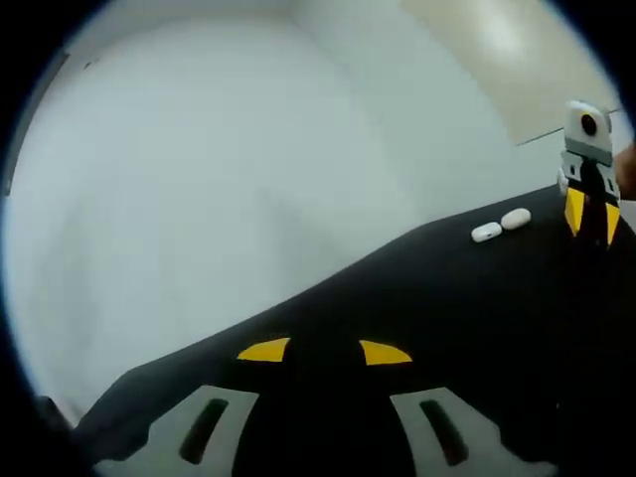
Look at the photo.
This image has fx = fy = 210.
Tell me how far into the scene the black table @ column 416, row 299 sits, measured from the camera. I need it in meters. 0.23
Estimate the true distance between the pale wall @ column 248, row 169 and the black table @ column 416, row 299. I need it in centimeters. 55
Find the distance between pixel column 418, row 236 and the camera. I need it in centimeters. 62
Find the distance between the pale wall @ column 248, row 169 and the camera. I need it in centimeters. 56
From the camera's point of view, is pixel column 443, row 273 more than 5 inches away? Yes
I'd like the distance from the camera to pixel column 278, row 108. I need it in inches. 25
